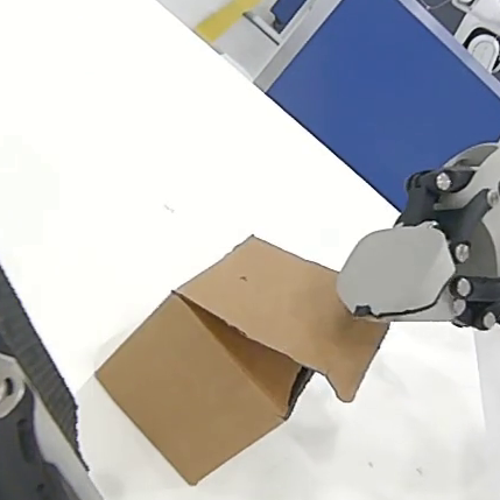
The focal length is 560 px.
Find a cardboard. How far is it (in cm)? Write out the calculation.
Pixel: (213, 371)
Opposite edges: (182, 287), (291, 410)
Apparent size = √((291 − 182)² + (410 − 287)²) = 164 px
True size ≈ 7.7 cm
Distance = focal length × true size ÷ apparent size = 560 × 7.7 ÷ 164 = 26.3 cm
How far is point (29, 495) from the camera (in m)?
0.066
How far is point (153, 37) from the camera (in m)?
0.574
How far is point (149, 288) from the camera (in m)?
0.361
